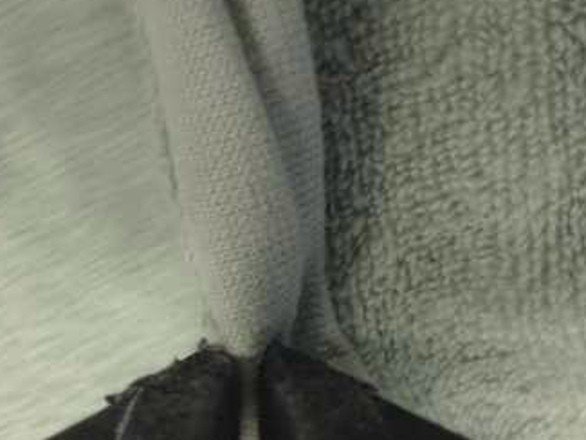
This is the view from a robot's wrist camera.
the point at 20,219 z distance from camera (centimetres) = 17.8
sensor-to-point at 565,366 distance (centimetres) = 17.6
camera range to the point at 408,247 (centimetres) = 17.4
